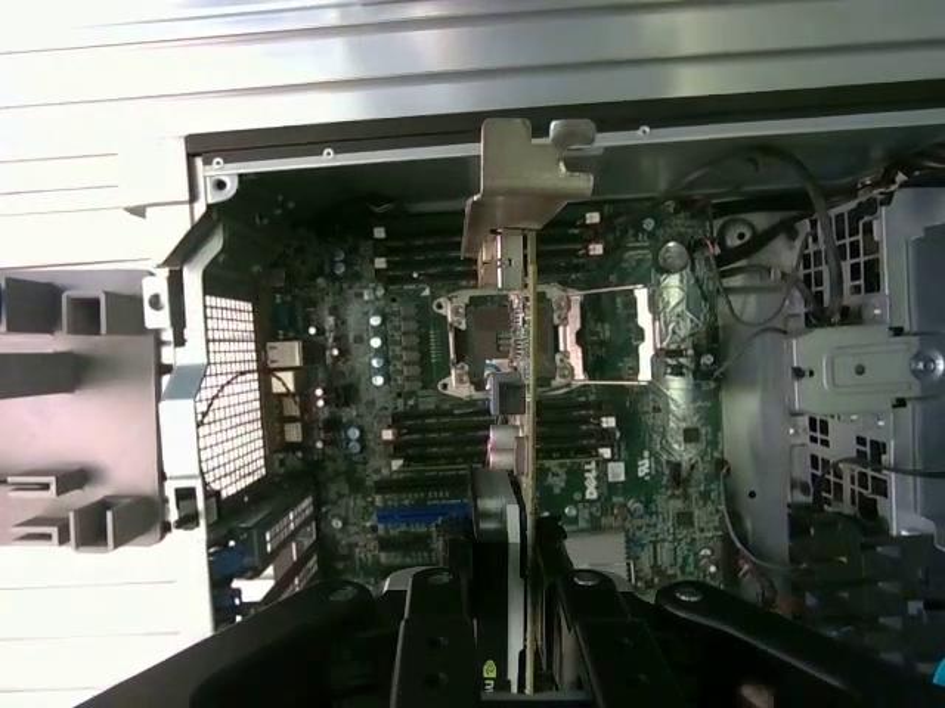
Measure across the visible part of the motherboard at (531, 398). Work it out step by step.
Physical size ≈ 30.2 cm
Opposite edges: (276, 401), (718, 396)
Size in the image = √((718 − 276)² + (401 − 396)²) = 442 px
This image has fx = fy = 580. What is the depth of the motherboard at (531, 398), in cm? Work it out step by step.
Depth = focal length × physical size ÷ size in the image = 580 × 30.2 ÷ 442 = 39.6 cm
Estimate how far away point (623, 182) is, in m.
0.33
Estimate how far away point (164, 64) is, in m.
0.42
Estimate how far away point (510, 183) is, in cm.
12.3
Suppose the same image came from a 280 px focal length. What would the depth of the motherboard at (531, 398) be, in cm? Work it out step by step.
Depth = focal length × physical size ÷ size in the image = 280 × 30.2 ÷ 442 = 19.1 cm
